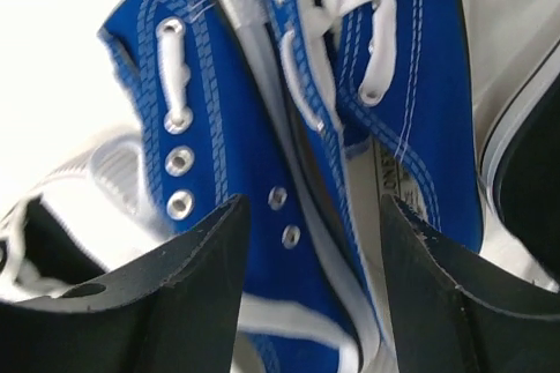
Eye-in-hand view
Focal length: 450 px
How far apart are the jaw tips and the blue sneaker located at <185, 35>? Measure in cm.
8.3 cm.
